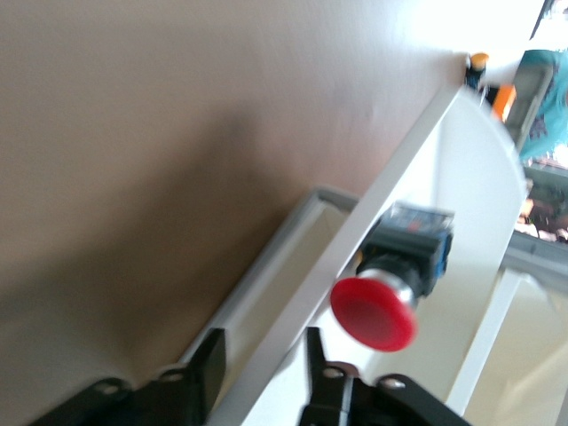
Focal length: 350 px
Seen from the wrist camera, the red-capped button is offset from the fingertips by 4.3 centimeters to the right.
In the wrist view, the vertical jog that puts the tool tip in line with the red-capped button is 2.7 centimeters up.
